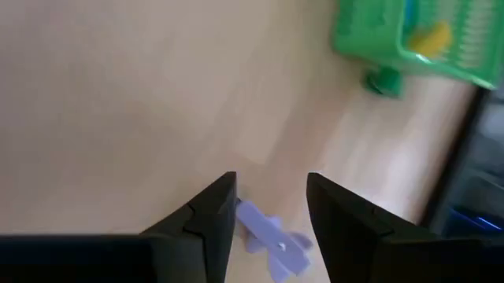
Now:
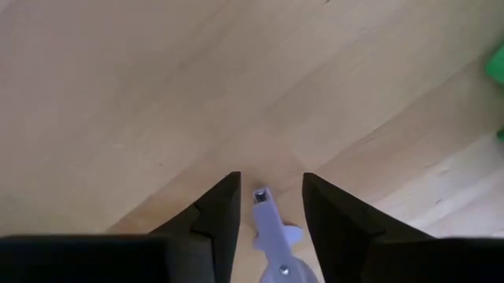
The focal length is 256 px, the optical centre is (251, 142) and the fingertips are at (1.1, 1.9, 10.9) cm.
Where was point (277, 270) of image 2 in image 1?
[276, 249]
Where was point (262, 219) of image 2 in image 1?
[246, 218]
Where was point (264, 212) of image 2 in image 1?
[249, 212]
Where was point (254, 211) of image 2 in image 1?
[240, 211]
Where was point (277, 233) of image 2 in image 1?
[264, 221]
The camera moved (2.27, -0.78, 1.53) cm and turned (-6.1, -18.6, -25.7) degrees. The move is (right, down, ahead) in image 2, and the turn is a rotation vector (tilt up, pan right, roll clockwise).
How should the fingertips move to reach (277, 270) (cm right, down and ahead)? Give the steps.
Same point in image 1: (276, 249)
Lens distortion: small
With the camera's turn undone = (276, 249) rotated by (6.1, 18.6, 25.7) degrees = (314, 243)
Disparity in x = 314 − 277 = 37 px
Pixels from centre = 314 − 251 = 63 px
Depth = (focal length × move right − pixels from centre × move ahead) ÷ disparity = (256 × 2.27 − 63 × 1.53) ÷ 37 = (581.12 − 96.39) ÷ 37 = 484.73 ÷ 37 = 13.1 cm
Right of the camera = (x − centre x) × depth ÷ focal length = (277 − 251) × 13.1 ÷ 256 = 1.3 cm
Down from the camera = (y − centre y) × depth ÷ focal length = (270 − 142) × 13.1 ÷ 256 = 6.5 cm
From the fingertips = (right, down, depth) − fingertips = (1.3, 6.5, 13.1) − (1.1, 1.9, 10.9) = (0.2, 4.6, 2.2) cm
If I closed now, would that point be between the fingertips? no
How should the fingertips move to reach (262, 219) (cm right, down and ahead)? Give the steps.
Same point in image 1: (246, 218)
Lens distortion: small
With the camera's turn undone = (246, 218) rotated by (6.1, 18.6, 25.7) degrees = (300, 200)
Disparity in x = 300 − 262 = 38 px
Pixels from centre = 300 − 251 = 49 px
Depth = (focal length × move right − pixels from centre × move ahead) ÷ disparity = (256 × 2.27 − 49 × 1.53) ÷ 38 = (581.12 − 74.97) ÷ 38 = 506.15 ÷ 38 = 13.3 cm
Right of the camera = (x − centre x) × depth ÷ focal length = (262 − 251) × 13.3 ÷ 256 = 0.6 cm
Down from the camera = (y − centre y) × depth ÷ focal length = (219 − 142) × 13.3 ÷ 256 = 4.0 cm
From the fingertips = (right, down, depth) − fingertips = (0.6, 4.0, 13.3) − (1.1, 1.9, 10.9) = (-0.5, 2.1, 2.4) cm
If I closed now, would that point be between the fingertips? no
